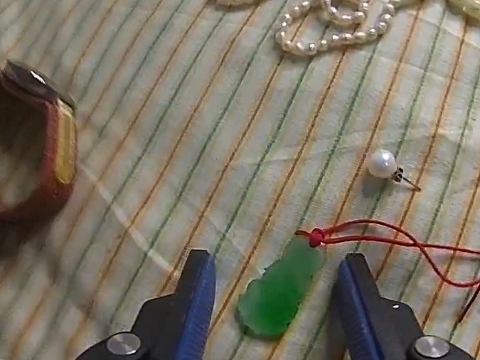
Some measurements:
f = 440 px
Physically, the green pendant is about 1.3 inches in length.
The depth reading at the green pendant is 4.8 inches.
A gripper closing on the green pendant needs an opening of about 0.6 inches.
